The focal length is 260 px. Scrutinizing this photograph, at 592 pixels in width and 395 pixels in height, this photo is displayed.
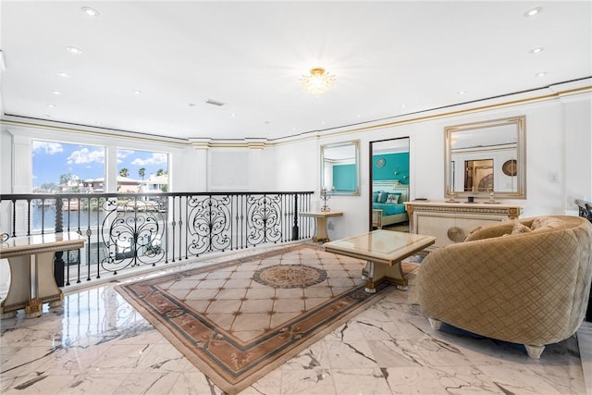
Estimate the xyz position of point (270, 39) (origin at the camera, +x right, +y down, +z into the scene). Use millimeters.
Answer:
(-252, -1565, 2590)

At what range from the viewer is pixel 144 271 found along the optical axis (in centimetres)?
351

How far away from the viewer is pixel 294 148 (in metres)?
7.14

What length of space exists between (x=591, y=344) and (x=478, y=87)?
328 centimetres

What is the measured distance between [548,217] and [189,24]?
11.6 ft

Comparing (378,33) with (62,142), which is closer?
(378,33)

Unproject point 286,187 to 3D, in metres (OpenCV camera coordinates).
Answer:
(-0.27, -0.29, 7.38)

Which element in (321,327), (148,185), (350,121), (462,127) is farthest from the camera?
(148,185)

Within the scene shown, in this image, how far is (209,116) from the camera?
531cm

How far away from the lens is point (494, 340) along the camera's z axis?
199cm

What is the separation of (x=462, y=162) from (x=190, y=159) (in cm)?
670

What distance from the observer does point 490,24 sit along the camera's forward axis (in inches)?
92.3

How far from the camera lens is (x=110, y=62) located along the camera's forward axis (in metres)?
3.05

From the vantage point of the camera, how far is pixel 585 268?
5.57 feet

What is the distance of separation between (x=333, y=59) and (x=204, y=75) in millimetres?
1679

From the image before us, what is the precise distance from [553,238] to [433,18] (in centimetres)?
196

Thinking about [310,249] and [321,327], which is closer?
[321,327]

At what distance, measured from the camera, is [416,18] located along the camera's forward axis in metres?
2.29

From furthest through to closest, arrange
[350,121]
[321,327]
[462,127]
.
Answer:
[350,121]
[462,127]
[321,327]

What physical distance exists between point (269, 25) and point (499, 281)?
272cm

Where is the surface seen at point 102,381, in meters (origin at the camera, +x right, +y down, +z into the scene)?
(-1.16, 1.10, 1.56)

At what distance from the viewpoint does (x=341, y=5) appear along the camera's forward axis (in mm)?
2107

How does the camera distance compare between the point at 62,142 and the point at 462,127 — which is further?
the point at 62,142
